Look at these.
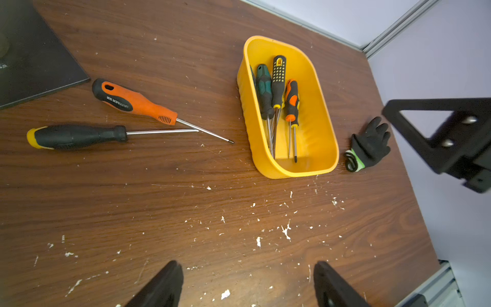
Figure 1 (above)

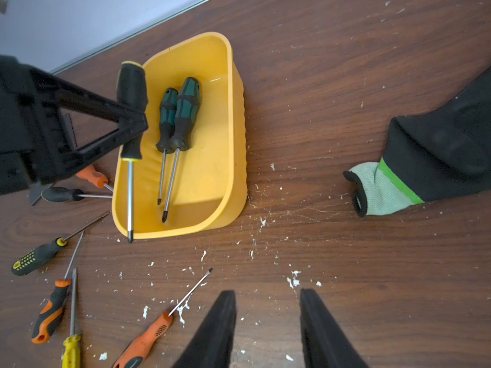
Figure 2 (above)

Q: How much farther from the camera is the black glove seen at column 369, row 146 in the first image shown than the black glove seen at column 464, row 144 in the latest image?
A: 28.2 cm
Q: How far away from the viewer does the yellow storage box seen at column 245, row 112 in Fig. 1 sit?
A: 30.6 cm
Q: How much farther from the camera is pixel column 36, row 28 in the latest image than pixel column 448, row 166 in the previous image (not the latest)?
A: 35.5 cm
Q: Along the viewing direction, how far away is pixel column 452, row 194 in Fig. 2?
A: 17.4 cm
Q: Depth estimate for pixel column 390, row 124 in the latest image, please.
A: 21.5 cm
